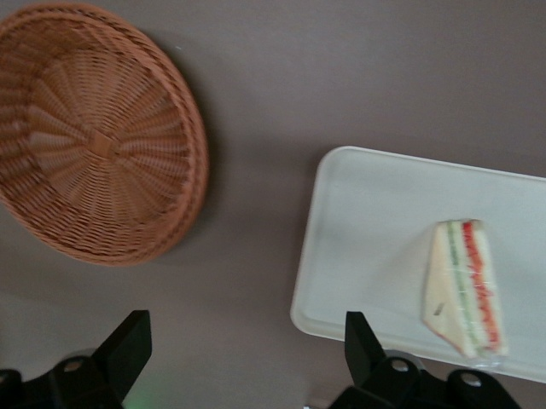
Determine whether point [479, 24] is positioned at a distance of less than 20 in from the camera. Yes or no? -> yes
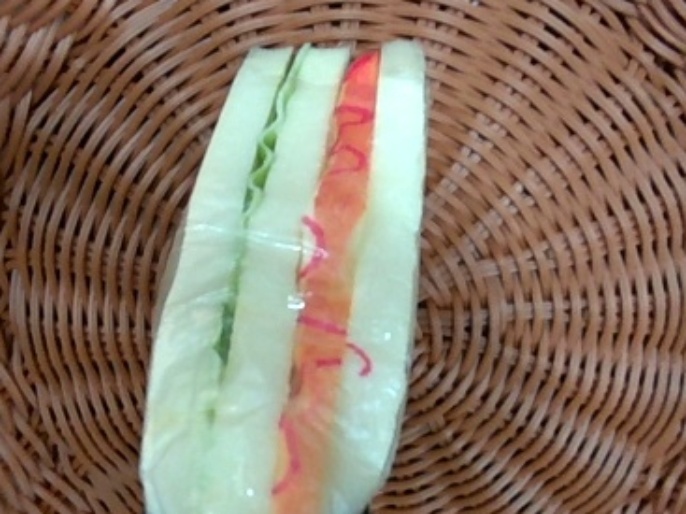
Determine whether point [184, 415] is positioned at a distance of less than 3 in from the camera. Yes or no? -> no
